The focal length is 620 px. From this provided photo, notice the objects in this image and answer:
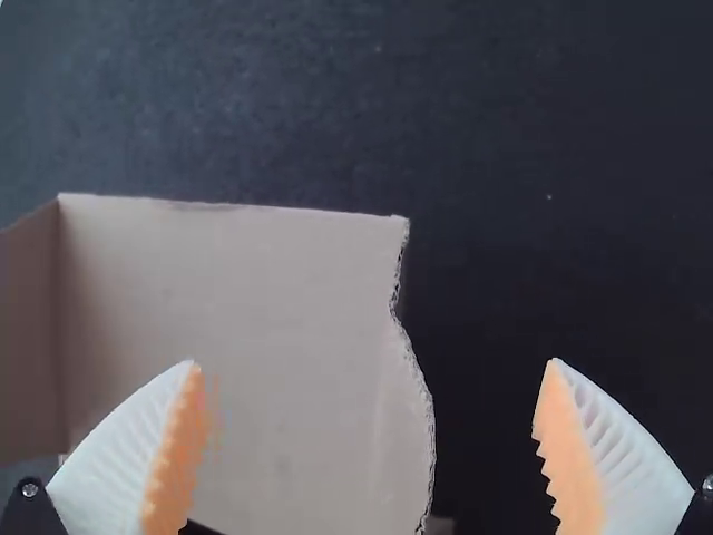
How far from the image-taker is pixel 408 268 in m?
0.29

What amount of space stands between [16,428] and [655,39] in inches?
14.05

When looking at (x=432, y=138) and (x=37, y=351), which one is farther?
(x=432, y=138)

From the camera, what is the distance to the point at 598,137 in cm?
26.1

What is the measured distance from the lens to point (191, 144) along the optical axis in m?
0.35

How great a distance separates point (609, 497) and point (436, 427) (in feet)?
0.61

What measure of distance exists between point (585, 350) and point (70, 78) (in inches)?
16.58

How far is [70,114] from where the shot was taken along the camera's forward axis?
41.0cm

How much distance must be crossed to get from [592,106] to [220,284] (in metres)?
0.19

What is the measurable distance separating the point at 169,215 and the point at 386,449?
0.374 ft

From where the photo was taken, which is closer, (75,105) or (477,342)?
(477,342)

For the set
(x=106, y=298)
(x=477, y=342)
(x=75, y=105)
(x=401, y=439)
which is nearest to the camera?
(x=401, y=439)

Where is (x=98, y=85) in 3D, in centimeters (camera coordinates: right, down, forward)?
(-20.0, -14.7, 39.9)

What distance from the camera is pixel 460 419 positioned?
275mm

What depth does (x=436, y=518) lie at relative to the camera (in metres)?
0.27

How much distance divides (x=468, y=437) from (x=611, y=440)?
166 mm

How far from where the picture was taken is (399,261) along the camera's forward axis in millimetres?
181

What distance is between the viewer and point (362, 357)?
7.34 inches

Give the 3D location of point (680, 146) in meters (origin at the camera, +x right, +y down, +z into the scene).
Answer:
(0.147, -0.063, 0.244)

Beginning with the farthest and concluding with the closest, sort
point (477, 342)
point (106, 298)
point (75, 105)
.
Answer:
point (75, 105), point (477, 342), point (106, 298)

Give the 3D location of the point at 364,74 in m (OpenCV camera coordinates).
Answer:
(0.000, -0.110, 0.311)

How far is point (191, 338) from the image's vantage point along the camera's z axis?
8.39 inches

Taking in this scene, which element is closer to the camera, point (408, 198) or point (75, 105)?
point (408, 198)
